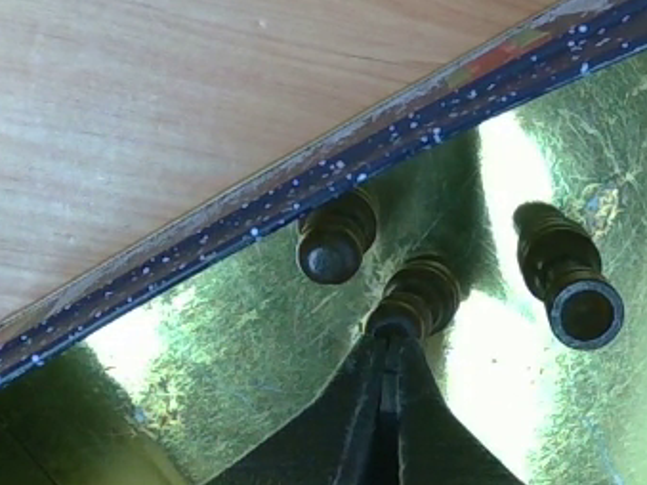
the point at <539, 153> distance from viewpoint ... 16.3 cm.
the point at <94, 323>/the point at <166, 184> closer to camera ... The point at <94, 323>.
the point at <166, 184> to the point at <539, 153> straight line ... 7.7 cm.
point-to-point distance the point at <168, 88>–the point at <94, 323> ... 6.0 cm.
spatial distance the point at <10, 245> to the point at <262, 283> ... 5.5 cm.
